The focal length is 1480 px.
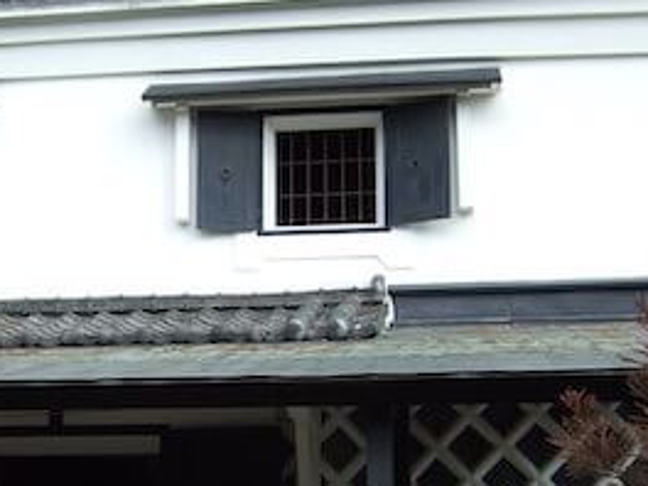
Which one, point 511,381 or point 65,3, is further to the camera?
point 65,3

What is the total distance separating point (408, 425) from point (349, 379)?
2.32 meters

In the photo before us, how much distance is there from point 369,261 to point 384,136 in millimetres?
764

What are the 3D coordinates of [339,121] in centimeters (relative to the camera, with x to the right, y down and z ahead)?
(9, -72, 887)

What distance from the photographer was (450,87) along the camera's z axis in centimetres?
846

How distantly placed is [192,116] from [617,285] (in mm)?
2574

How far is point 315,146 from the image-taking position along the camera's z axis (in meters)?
8.95

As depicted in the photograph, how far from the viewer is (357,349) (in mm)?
6501

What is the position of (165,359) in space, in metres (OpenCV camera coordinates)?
(-0.69, 0.51, 6.45)

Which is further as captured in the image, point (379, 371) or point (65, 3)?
point (65, 3)

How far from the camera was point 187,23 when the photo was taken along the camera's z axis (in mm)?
8833

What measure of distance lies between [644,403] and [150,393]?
1.97 meters

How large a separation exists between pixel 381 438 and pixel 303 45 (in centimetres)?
325

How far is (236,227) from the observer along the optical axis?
855 centimetres

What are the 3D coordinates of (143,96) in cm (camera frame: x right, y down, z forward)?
(-105, -86, 865)

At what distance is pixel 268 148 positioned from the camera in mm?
8775

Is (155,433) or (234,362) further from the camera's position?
(155,433)

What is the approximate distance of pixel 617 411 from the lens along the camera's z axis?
24.9 ft

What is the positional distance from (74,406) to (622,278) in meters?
3.33

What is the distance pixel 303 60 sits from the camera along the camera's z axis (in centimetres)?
873

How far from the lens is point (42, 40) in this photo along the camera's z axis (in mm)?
8941
